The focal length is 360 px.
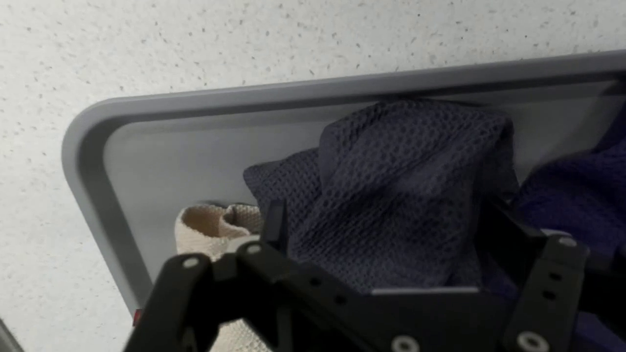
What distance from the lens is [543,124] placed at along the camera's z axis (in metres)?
0.230

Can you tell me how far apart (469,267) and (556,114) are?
11.5 cm

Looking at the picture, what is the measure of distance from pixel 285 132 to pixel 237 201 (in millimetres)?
69

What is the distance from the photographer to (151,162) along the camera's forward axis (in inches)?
10.08

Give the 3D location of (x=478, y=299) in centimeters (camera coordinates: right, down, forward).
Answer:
(4.1, 3.2, 9.0)

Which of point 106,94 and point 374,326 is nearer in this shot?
point 374,326

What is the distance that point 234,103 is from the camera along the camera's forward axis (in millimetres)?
220

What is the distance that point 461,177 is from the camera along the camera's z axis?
0.620ft

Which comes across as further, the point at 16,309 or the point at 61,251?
the point at 16,309

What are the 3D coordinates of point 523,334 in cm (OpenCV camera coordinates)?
(4.1, 3.2, 7.1)

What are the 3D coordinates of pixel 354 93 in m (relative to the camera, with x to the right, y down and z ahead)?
(0.024, -0.049, 0.220)

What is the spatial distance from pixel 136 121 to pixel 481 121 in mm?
216

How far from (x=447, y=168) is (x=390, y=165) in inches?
1.21

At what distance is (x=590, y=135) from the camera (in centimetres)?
23.2

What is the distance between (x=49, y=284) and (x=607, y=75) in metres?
0.457

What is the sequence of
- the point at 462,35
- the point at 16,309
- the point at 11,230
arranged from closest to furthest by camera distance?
the point at 462,35 < the point at 11,230 < the point at 16,309

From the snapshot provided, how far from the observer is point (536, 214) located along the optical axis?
243 millimetres

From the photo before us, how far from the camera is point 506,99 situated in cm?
22.3

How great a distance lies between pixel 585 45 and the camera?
0.210 metres

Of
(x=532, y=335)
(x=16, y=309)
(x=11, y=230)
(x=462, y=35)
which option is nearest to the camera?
(x=532, y=335)

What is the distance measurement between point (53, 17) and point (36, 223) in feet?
0.554

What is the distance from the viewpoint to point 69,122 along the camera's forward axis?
0.249 m
